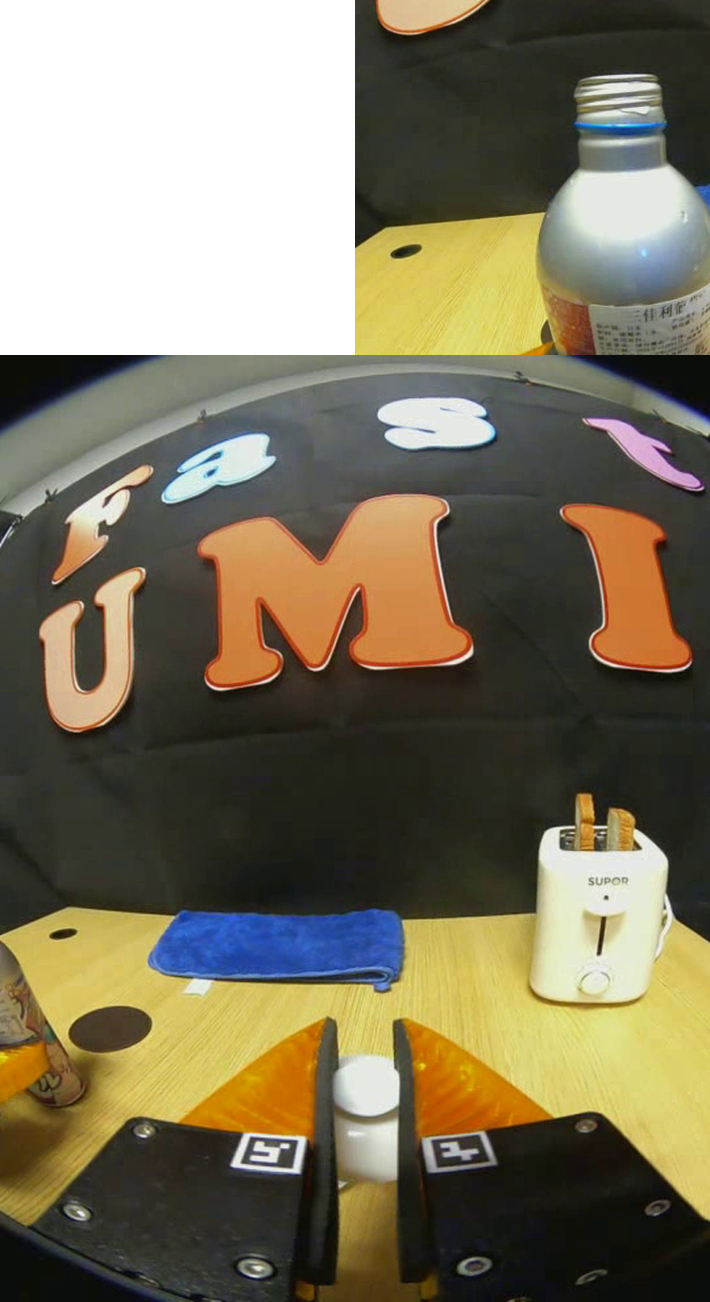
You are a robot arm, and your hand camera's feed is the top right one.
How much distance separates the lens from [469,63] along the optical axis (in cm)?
49.3

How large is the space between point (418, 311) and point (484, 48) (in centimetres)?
40.3

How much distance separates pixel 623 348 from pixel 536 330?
0.633 feet

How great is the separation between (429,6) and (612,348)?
1.886 feet

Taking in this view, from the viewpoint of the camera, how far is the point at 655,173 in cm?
8.6

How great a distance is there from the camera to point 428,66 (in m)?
0.505

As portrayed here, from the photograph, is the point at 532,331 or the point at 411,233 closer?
the point at 532,331

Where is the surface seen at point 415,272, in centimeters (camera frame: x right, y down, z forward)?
(-15.6, 13.0, 40.6)

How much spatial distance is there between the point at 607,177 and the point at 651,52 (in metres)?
0.438

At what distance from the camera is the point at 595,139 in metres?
0.088

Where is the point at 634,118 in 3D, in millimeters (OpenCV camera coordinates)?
(25, -18, 83)

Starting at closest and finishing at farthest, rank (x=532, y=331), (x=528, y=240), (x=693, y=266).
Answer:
(x=693, y=266)
(x=532, y=331)
(x=528, y=240)

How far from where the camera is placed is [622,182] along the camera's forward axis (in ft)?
0.282

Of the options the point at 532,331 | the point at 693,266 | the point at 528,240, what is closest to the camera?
the point at 693,266

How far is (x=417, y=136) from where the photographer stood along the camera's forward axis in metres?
0.550

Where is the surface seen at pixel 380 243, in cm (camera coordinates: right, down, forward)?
(-27.0, 11.9, 54.2)

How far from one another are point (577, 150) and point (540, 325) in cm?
32.4

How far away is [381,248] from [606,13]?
20.85 inches

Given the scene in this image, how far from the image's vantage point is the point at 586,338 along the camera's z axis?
0.089 m

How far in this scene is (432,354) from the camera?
241 millimetres

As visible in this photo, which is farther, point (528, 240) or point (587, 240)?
point (528, 240)

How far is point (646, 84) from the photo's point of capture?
8.5 centimetres

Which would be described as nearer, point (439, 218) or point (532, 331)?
point (532, 331)
